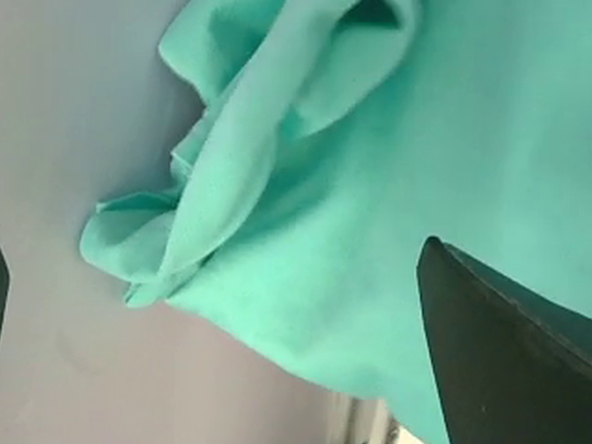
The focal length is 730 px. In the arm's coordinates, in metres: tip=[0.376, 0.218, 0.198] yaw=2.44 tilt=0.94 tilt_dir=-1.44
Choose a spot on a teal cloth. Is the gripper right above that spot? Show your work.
Teal cloth: at (522, 54)
Spot straight below the gripper: (405, 182)
Offset right in the picture ≈ 0.022 m
Offset up in the picture ≈ 0.036 m
Picture right, in the arm's axes = (cos(yaw), sin(yaw)) = (cos(2.44), sin(2.44)) = (-0.764, 0.645)
Picture up, in the arm's axes = (-sin(yaw), cos(yaw)) = (-0.645, -0.764)
Move = offset right · picture right + offset up · picture up = 0.022 · (-0.764, 0.645) + 0.036 · (-0.645, -0.764) = (-0.040, -0.013) m
Target = tip + move = (0.376, 0.218) + (-0.040, -0.013) = (0.336, 0.205) m
Length of the move = √((-0.040)² + (-0.013)²) = 0.042 m
Lined up (within 0.02 m)? 0.042 ≥ 0.02, so no
